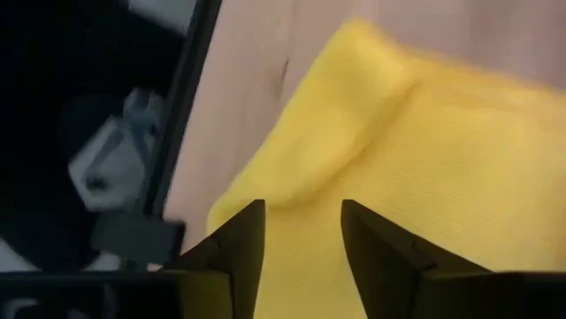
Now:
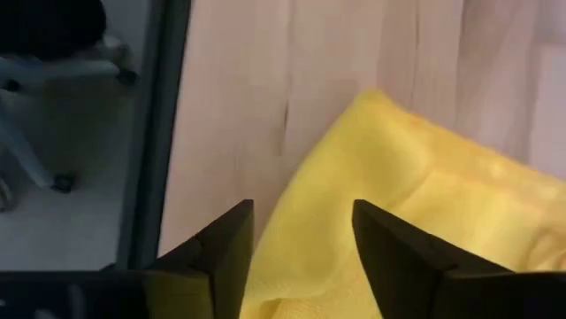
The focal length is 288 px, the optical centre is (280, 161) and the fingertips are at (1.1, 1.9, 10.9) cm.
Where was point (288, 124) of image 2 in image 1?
[286, 77]
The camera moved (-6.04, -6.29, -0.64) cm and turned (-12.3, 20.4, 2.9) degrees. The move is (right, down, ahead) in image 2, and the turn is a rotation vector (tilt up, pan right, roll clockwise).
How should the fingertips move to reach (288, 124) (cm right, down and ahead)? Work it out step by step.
In image 1: (286, 77)
Lens distortion: small
Without the rotation = (286, 77) rotated by (12.3, -20.4, -2.9) degrees = (168, -2)
Parallax in y = -2 − 124 = -126 px
Pixels from centre = -2 − 161 = -163 px
Depth = (focal length × move down − pixels from centre × move ahead) ÷ parallax = (288 × (-6.29) − (-163) × (-0.64)) ÷ (-126) = (-1811.52 − 104.32) ÷ (-126) = -1915.84 ÷ (-126) = 15.2 cm
Right of the camera = (x − centre x) × depth ÷ focal length = (288 − 280) × 15.2 ÷ 288 = 0.4 cm
Down from the camera = (y − centre y) × depth ÷ focal length = (124 − 161) × 15.2 ÷ 288 = -2.0 cm
Offset = (right, down, depth) − fingertips = (0.4, -2.0, 15.2) − (1.1, 1.9, 10.9) = (-0.7, -3.9, 4.3) cm
Between the fingers? no
